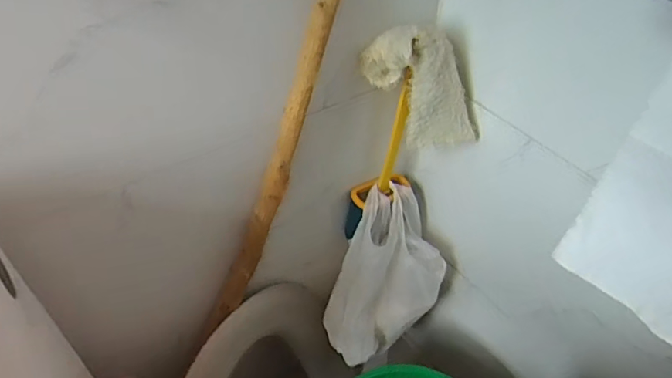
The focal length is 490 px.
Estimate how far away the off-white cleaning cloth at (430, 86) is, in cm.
59.8
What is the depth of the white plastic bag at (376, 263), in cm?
76.4
